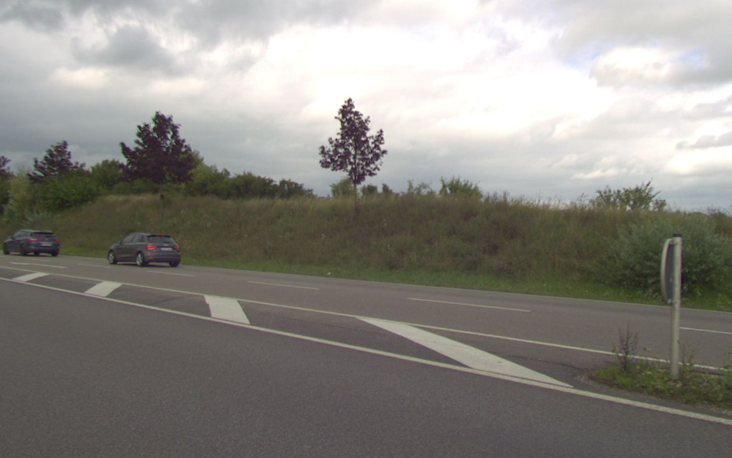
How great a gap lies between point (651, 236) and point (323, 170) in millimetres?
17064

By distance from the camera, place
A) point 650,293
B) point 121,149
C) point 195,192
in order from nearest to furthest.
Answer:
point 650,293
point 121,149
point 195,192

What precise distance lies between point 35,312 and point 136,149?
116ft

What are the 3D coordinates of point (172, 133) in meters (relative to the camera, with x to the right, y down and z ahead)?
(-14.46, -6.92, 44.59)

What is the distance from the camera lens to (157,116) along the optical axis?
44423 mm

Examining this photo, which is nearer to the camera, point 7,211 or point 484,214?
point 484,214

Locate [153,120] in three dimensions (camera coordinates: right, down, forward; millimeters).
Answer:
(-15889, -7930, 44546)

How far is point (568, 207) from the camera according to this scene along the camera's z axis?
22.9 m

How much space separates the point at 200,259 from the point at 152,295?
20.0 metres

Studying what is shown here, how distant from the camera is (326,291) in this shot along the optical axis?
50.5ft

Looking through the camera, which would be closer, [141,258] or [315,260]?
[141,258]

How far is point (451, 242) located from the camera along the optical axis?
2316cm

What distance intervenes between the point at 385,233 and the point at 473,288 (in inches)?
354

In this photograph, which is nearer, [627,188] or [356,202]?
[627,188]

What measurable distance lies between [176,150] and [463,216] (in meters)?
26.0

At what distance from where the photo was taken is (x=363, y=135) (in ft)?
95.0

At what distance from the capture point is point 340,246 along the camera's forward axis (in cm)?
2681

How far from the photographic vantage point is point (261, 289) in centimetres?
1527

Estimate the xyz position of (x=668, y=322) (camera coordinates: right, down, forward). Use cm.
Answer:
(535, 161, 1026)

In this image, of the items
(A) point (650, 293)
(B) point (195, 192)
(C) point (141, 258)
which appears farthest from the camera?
(B) point (195, 192)

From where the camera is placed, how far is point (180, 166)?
1717 inches

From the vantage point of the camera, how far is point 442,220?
25.8 meters

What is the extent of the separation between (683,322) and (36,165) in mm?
60534
